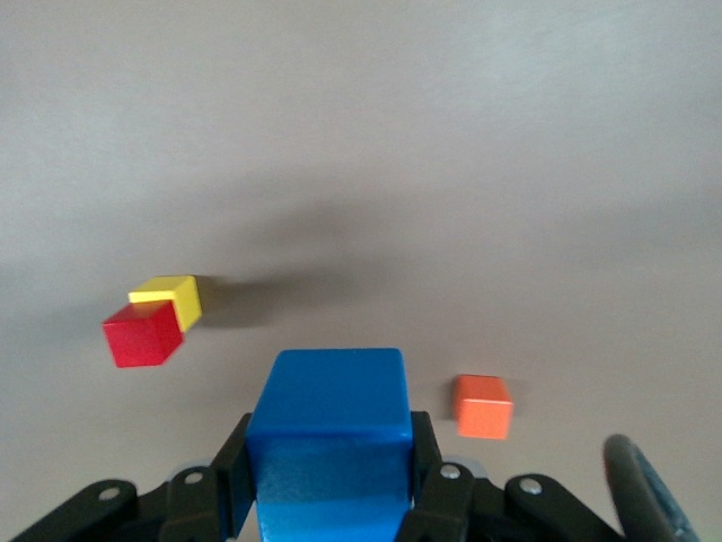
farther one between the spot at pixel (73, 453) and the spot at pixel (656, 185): the spot at pixel (73, 453)
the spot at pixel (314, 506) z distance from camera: 13.7 centimetres
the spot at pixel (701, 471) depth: 53.5 centimetres
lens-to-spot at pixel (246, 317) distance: 50.2 centimetres
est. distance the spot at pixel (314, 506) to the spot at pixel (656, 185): 45.1 centimetres
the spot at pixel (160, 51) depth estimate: 41.4 centimetres
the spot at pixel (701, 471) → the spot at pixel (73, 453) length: 80.7 centimetres
